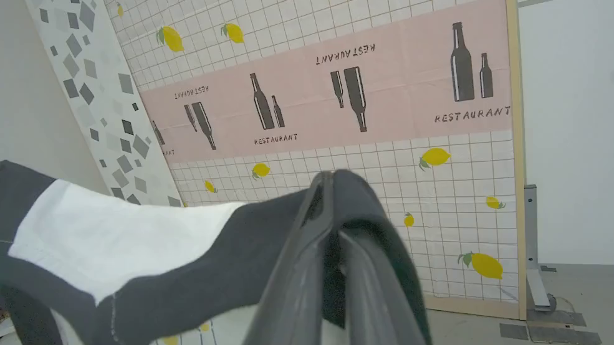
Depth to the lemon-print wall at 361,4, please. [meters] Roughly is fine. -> 0.75 m
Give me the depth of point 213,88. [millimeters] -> 1057 mm
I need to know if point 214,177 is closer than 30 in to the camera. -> No
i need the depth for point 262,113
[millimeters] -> 1012 mm
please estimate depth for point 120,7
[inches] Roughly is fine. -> 43 in
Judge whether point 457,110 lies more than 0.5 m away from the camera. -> Yes
